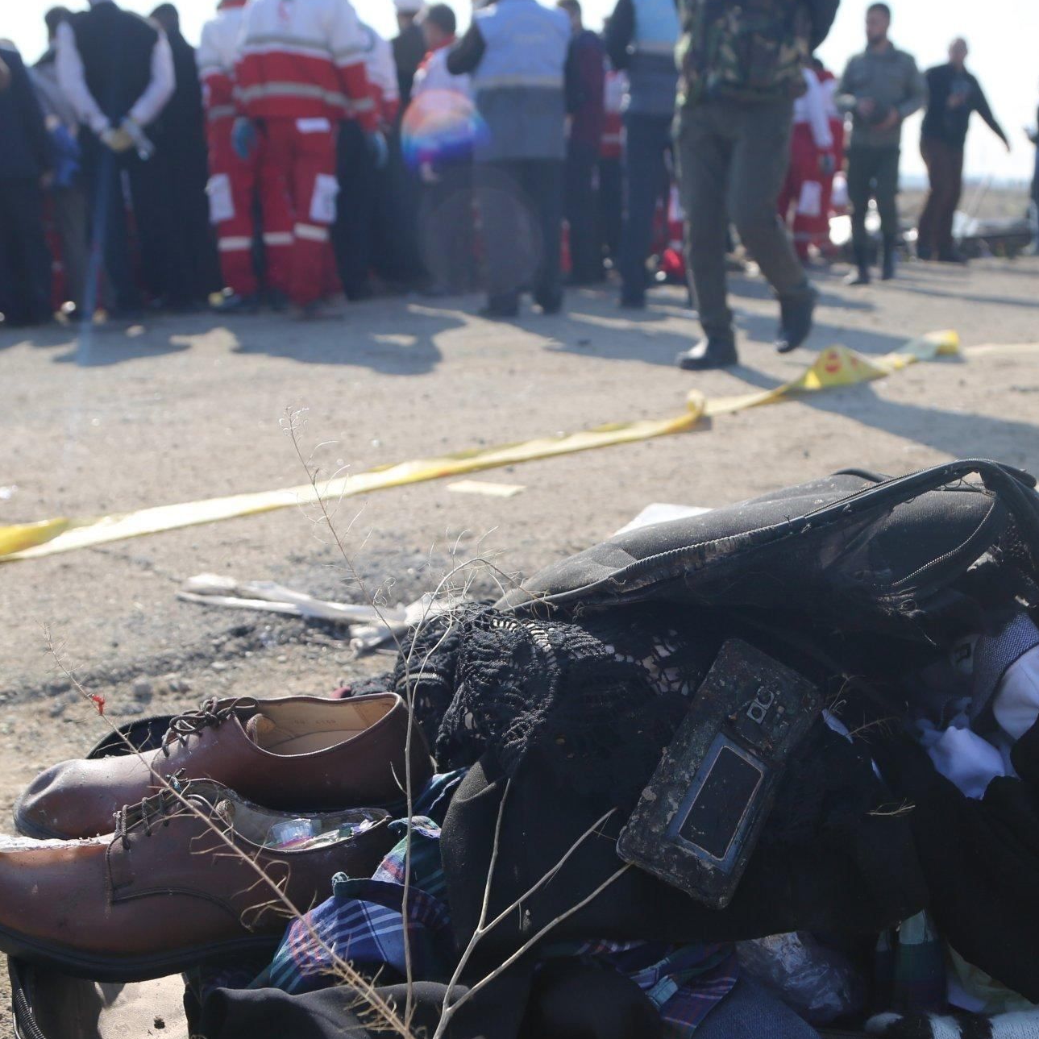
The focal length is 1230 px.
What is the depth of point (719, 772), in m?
1.45
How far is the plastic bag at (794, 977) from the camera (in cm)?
148.6
